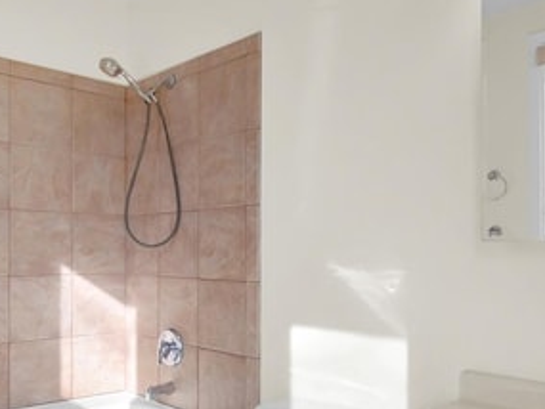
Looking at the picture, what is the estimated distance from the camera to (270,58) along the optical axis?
223 cm

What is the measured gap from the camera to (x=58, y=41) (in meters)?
2.66

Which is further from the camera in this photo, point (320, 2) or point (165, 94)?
point (165, 94)

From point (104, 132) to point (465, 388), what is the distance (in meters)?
1.94

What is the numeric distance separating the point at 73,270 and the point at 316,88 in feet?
4.43

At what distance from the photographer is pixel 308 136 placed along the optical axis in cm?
208

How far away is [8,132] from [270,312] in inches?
52.2

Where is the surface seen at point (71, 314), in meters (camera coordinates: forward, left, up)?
(2.58, 0.90, -0.49)

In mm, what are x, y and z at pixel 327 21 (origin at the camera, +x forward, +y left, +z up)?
(2060, -173, 593)

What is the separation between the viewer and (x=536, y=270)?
1543 millimetres

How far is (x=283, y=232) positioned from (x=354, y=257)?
1.04 feet

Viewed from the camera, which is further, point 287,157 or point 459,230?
point 287,157

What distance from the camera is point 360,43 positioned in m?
1.96

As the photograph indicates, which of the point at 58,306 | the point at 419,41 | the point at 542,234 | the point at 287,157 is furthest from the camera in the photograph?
the point at 58,306

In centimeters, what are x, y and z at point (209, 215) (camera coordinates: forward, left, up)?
(241, 26, -5)

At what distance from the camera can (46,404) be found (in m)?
2.45

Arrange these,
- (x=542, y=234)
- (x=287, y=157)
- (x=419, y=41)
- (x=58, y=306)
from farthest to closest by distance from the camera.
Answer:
1. (x=58, y=306)
2. (x=287, y=157)
3. (x=419, y=41)
4. (x=542, y=234)

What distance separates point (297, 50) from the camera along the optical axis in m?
2.15

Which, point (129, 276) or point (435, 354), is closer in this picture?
point (435, 354)

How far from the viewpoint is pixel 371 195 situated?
6.20 ft

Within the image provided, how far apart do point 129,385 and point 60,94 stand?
4.51 ft

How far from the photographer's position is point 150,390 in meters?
2.50

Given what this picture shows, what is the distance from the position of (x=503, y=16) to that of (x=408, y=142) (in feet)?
1.30
